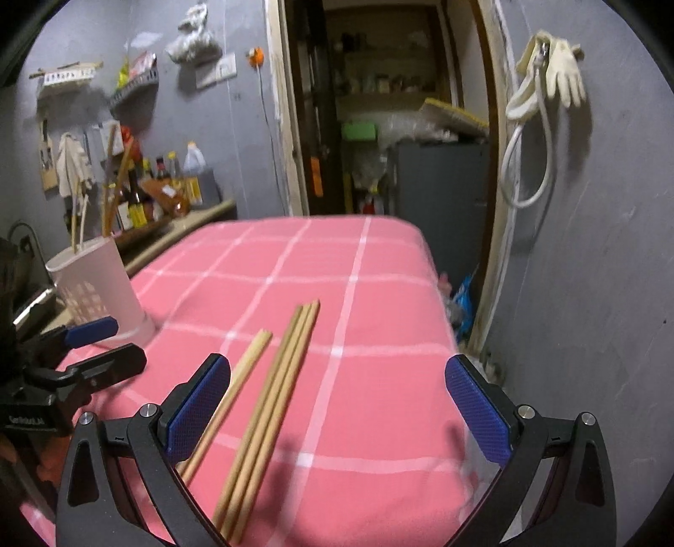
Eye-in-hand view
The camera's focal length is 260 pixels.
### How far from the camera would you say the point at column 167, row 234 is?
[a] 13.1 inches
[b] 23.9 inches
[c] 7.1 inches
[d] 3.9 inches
b

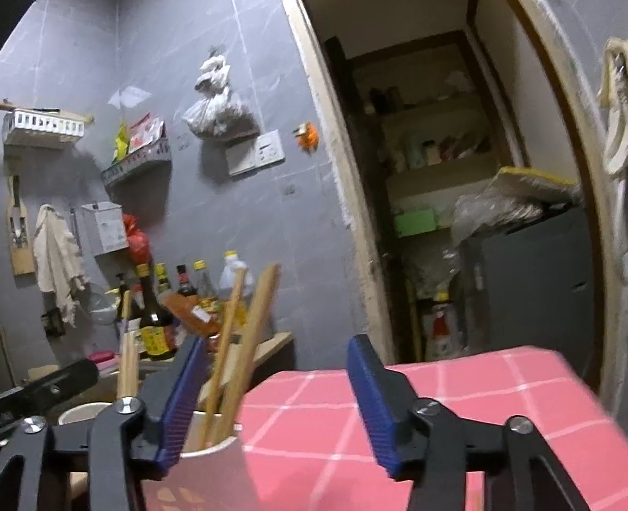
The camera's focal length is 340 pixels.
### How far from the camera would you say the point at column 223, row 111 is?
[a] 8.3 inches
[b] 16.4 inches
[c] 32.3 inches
c

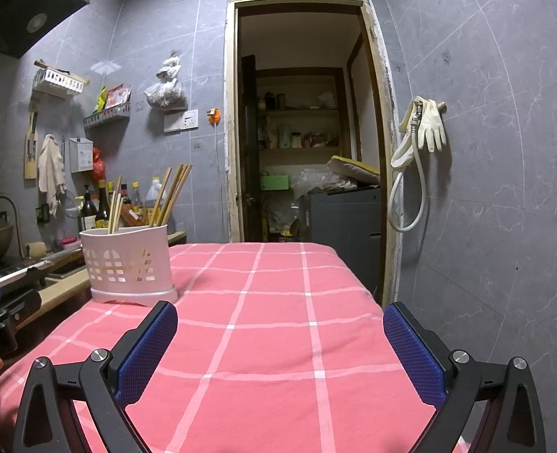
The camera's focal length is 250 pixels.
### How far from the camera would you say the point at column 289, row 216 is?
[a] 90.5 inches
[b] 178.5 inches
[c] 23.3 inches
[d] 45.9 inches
a

